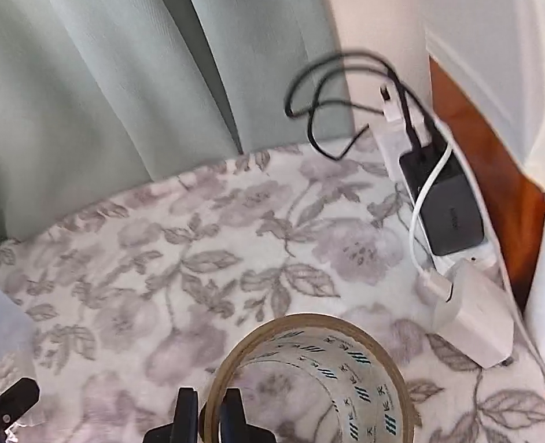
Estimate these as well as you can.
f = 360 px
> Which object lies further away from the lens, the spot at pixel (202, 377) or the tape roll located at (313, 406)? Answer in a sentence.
Between the spot at pixel (202, 377) and the tape roll located at (313, 406), the one lying at greater depth is the spot at pixel (202, 377).
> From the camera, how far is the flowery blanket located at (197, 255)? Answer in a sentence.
In this image, the depth of the flowery blanket located at (197, 255) is roughly 32.3 cm.
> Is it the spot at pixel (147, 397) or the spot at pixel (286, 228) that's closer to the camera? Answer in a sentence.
In this photo, of the spot at pixel (147, 397) and the spot at pixel (286, 228), the one closer to the camera is the spot at pixel (147, 397).
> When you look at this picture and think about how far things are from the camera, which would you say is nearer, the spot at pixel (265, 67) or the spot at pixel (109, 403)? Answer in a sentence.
Of the spot at pixel (265, 67) and the spot at pixel (109, 403), the camera is closer to the spot at pixel (109, 403).
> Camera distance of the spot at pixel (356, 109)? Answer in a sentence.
The distance between the camera and the spot at pixel (356, 109) comes out to 38.7 cm.
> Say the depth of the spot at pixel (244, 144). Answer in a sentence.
From the viewpoint of this photo, the spot at pixel (244, 144) is 39.2 cm away.
